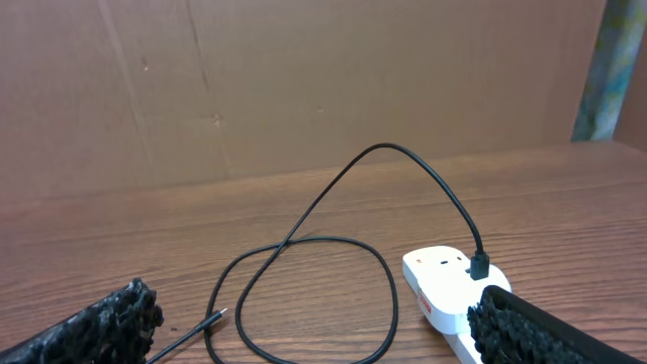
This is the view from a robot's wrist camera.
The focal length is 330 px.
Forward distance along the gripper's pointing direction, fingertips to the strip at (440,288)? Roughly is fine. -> 13 cm
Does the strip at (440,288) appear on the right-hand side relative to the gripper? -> Yes
